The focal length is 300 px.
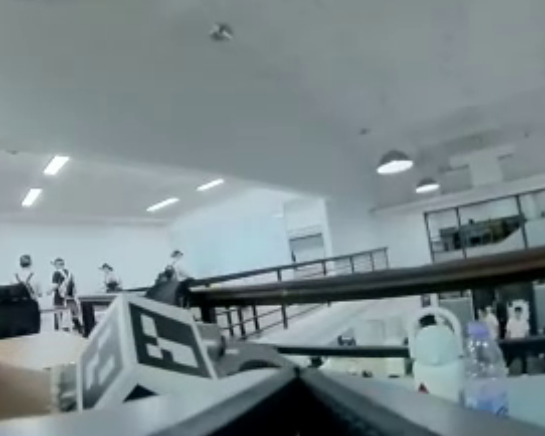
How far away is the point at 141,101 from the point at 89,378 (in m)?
3.12

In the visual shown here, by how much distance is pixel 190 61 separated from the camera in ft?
10.25

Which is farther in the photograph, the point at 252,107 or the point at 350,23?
the point at 252,107

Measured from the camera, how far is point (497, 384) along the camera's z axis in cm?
34.4

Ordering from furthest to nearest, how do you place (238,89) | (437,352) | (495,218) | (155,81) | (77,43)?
1. (495,218)
2. (238,89)
3. (155,81)
4. (77,43)
5. (437,352)

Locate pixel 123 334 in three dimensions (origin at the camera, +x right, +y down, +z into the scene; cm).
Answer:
(-8.2, 6.3, 15.4)

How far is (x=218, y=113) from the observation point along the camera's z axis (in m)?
3.43

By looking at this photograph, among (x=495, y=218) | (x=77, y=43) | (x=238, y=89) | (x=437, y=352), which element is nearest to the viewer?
(x=437, y=352)

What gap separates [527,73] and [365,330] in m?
5.21

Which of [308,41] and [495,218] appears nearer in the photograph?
[308,41]

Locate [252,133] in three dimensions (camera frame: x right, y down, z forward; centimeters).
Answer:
(-26.7, -108.4, 381.9)

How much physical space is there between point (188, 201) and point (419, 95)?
4.62 metres

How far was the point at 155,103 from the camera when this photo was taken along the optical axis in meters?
2.88

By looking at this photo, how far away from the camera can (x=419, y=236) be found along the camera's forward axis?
5.93m

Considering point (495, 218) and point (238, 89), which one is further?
point (495, 218)

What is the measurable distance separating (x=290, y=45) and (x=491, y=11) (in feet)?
7.99

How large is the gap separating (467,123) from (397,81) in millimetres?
2216

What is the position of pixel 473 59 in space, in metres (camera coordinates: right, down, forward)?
(2.761, -2.251, 3.401)

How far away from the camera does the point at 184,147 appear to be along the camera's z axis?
3.10 metres

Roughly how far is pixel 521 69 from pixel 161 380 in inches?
218.92

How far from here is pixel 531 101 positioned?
13.227 feet

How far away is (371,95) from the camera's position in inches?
166.22

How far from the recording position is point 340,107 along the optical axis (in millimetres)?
4478
